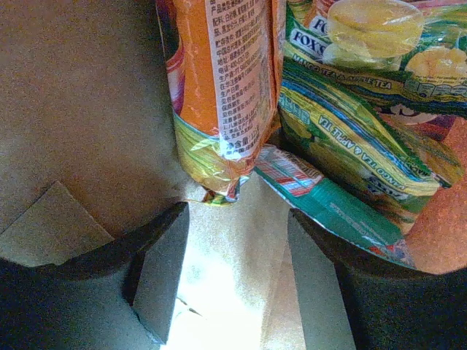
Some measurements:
(1) Sideways adjustment for the teal packet at (346, 216)?
Solution: Right 68 mm
(2) Camera distance of the teal packet at (346, 216)?
Solution: 176 mm
